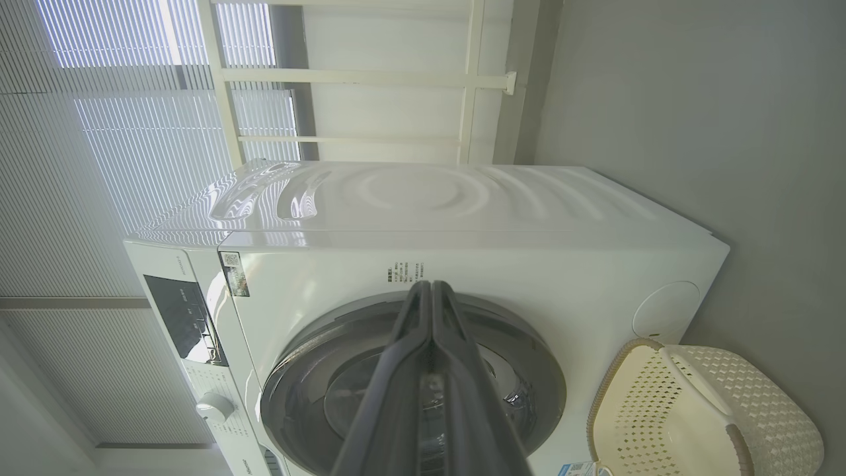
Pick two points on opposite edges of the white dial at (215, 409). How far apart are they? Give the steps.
Physical size ~ 5.2 cm
Opposite edges: (201, 398), (226, 418)
Size in the image = sqrt((226 - 201)**2 + (418 - 398)**2) = 32 px
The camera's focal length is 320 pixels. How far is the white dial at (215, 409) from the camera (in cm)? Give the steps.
Depth = focal length * physical size / size in the image = 320 * 5.2 / 32 = 52.0 cm
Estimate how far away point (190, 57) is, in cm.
113.5
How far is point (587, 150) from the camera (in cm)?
81.4
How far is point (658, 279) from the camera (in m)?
0.448
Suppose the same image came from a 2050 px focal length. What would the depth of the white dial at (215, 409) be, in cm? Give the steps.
Depth = focal length * physical size / size in the image = 2050 * 5.2 / 32 = 333.1 cm
